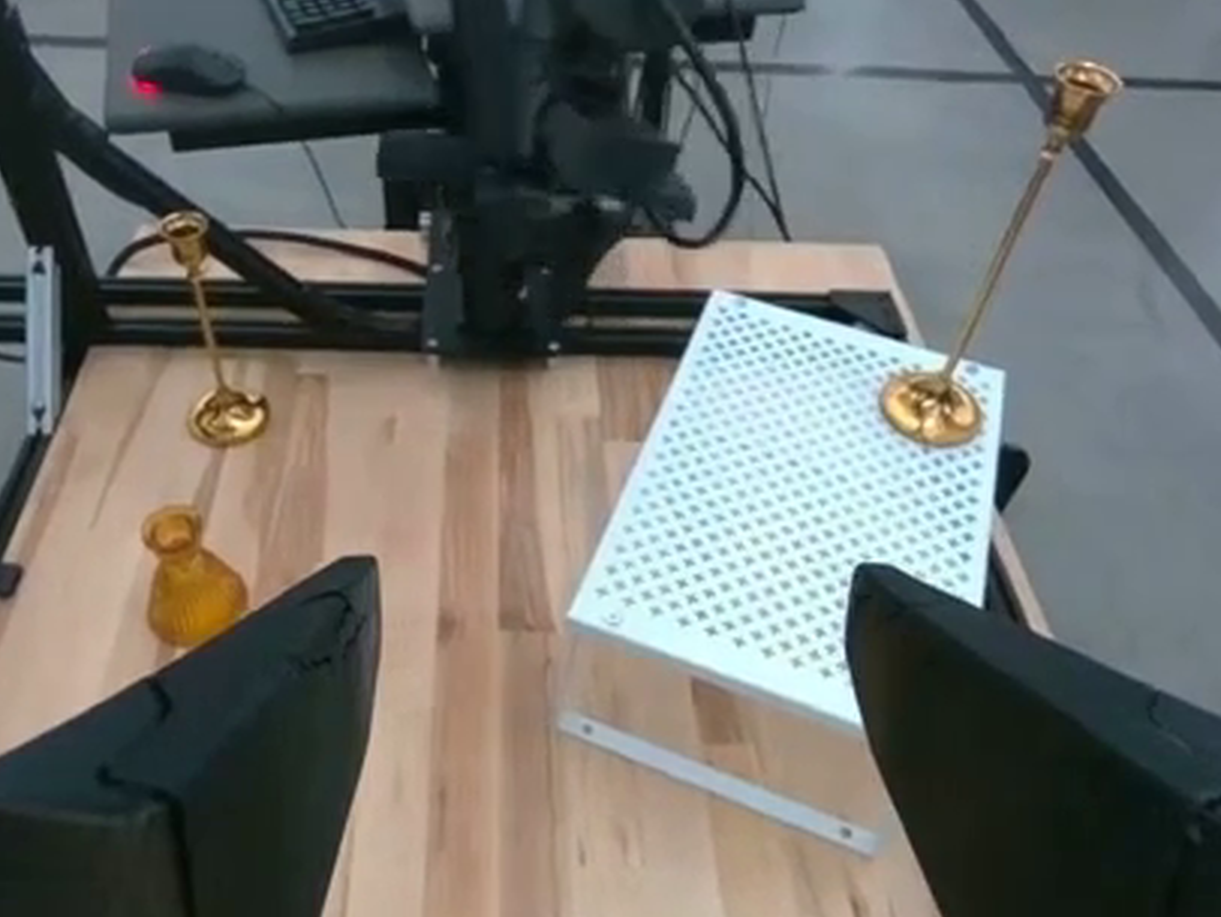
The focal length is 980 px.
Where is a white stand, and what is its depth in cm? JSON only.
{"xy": [780, 491], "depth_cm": 61.3}
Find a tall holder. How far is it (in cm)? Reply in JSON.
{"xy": [933, 413], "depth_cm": 65.9}
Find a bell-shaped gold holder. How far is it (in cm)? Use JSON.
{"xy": [233, 410], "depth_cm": 81.4}
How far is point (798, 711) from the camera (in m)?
0.521
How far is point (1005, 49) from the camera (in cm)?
335.8
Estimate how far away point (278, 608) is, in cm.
9.0
